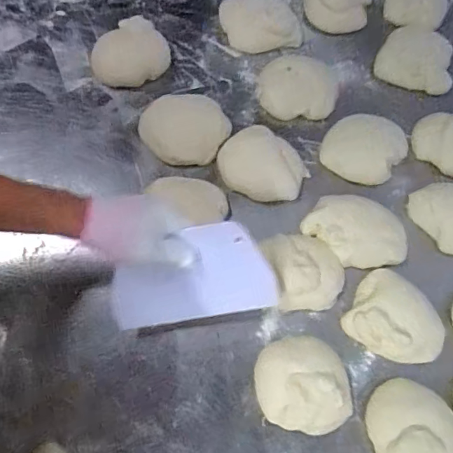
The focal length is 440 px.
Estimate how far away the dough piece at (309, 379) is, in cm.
53.7
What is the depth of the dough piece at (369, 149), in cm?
63.7
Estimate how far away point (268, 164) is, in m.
0.582
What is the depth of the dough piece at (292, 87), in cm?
66.0
